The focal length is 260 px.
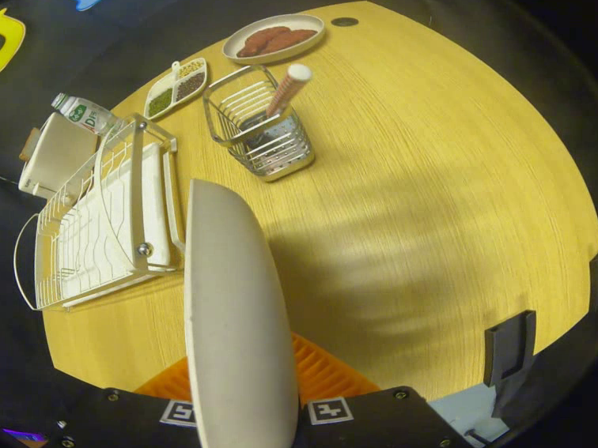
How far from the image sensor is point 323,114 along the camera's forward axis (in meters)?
0.29

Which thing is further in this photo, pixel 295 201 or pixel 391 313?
pixel 295 201

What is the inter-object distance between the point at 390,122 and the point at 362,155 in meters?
0.06

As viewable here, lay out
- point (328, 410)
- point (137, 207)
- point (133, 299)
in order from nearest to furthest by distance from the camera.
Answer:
point (328, 410) → point (137, 207) → point (133, 299)

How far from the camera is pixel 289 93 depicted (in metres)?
0.15

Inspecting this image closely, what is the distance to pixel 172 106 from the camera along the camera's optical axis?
38.4 cm

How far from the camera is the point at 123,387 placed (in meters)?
0.26

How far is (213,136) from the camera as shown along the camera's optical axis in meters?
0.21

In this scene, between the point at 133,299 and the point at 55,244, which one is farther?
the point at 55,244

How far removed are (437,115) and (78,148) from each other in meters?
0.67

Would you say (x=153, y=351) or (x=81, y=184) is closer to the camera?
(x=153, y=351)

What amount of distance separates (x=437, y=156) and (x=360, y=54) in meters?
0.24

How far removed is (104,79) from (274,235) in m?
0.72

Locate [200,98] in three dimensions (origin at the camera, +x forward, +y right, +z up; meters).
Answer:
(0.388, -0.165, 0.261)

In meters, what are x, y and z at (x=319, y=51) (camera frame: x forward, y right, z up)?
(0.338, 0.049, 0.327)

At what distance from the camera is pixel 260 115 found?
11.51 inches

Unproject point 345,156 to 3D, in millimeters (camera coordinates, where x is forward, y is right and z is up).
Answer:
(267, 51, 83)

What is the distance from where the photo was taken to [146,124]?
30.2 centimetres

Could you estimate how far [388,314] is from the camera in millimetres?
203

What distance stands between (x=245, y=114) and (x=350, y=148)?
0.14 meters

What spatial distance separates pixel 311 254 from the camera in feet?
0.80

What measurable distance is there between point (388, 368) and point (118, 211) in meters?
0.46

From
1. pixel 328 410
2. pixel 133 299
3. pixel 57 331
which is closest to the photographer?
pixel 328 410
